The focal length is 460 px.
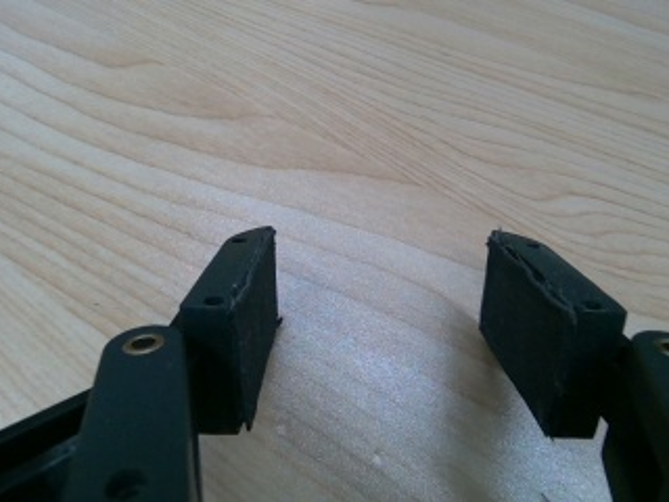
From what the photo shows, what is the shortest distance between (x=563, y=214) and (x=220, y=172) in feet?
0.334

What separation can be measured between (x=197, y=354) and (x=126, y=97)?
12.2 centimetres

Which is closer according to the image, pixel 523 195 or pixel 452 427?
pixel 452 427

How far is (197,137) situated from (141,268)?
2.01 inches

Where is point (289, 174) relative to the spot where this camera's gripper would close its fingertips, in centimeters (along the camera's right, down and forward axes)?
(-2.5, -2.9, 2.5)

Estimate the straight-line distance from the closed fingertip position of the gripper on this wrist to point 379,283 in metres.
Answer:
0.004

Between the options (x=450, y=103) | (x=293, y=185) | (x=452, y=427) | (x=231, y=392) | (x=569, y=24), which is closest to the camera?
(x=231, y=392)

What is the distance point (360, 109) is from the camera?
0.157 meters

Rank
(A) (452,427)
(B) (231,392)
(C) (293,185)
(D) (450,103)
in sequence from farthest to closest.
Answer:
(D) (450,103) > (C) (293,185) > (A) (452,427) > (B) (231,392)

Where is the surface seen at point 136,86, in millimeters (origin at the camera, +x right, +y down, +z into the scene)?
(-69, -58, 160)

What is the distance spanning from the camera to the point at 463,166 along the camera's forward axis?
14.2 cm

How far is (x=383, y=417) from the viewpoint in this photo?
0.096 m

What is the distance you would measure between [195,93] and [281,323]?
96 mm

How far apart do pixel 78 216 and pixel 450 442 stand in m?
0.111

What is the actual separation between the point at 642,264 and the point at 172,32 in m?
0.185

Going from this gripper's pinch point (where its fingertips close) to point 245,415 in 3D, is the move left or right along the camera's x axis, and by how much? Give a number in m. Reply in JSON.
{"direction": "left", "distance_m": 0.025}

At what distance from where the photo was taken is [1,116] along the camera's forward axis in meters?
0.149

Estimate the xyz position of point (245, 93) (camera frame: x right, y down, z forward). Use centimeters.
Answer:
(-3.1, -5.6, 16.0)

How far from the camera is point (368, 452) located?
91mm

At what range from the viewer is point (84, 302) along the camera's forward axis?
4.32 inches

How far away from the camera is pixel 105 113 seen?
0.496 feet

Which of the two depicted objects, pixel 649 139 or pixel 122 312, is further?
pixel 649 139

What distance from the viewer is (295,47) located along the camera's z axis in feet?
0.587

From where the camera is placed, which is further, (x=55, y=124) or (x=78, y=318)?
(x=55, y=124)

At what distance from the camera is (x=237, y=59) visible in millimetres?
172

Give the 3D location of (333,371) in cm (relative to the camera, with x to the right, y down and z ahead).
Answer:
(0.0, 2.7, 10.1)

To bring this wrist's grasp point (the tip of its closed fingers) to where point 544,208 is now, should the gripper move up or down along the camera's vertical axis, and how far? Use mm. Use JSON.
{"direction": "up", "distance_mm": 19}
